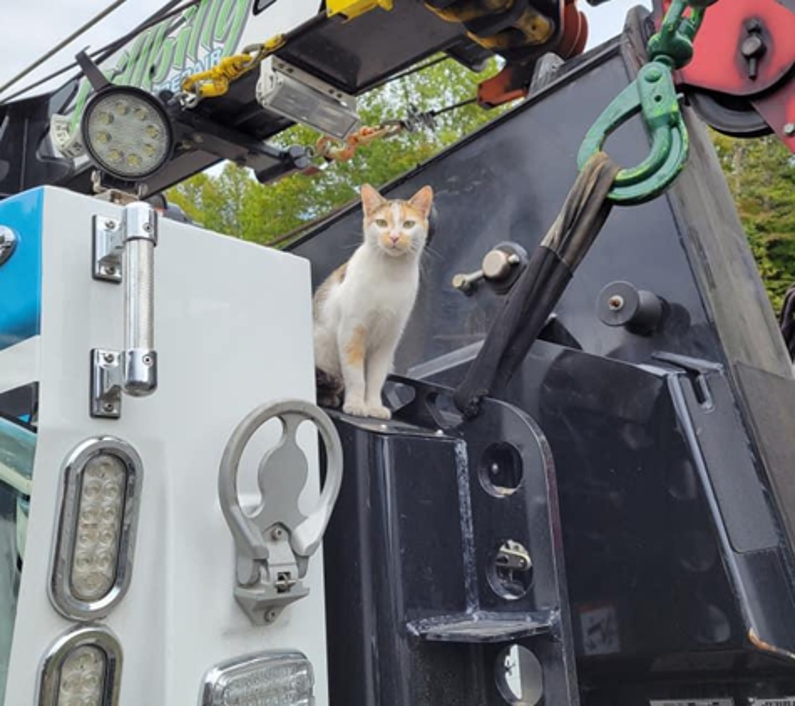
Width across the rectangular light housing at pixel column 96, row 527, please. -> 0.08 m
For my lab report, what is the width of the metal latch at pixel column 278, row 511? -> 0.12 m
Tell me how long the metal latch at pixel column 278, row 511 is, end to end. -> 0.24 m
Before I go further, how long is the rectangular light housing at pixel column 96, row 527? -> 0.18 m
Work out how far the metal latch at pixel column 278, row 511 is from the camera's viewpoint. -> 1.65 m
